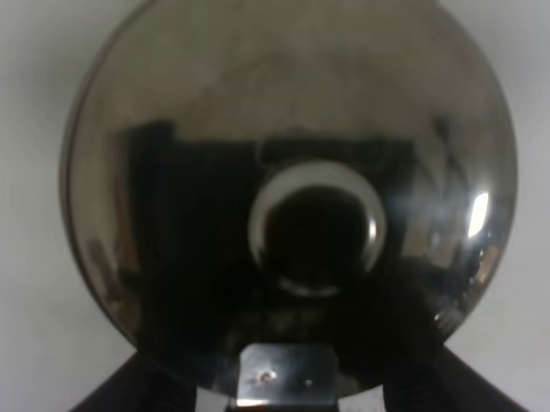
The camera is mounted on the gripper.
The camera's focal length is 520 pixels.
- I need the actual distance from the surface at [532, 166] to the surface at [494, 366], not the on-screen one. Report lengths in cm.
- 7.7 centimetres
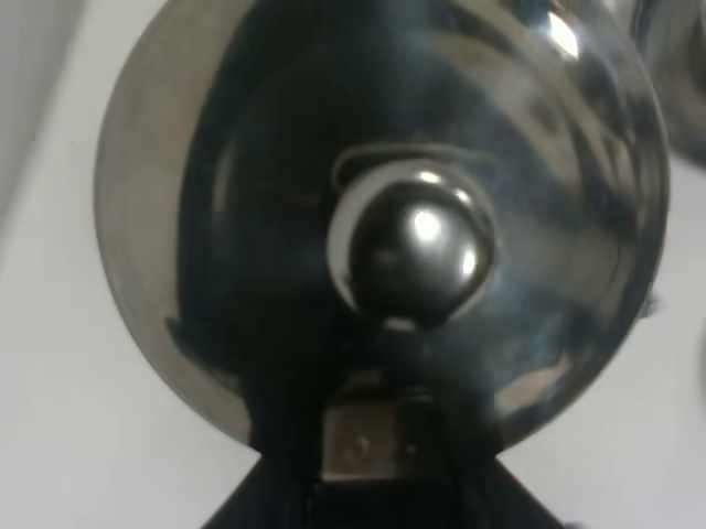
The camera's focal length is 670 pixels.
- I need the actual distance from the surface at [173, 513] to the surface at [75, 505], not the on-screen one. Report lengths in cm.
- 6.0 centimetres
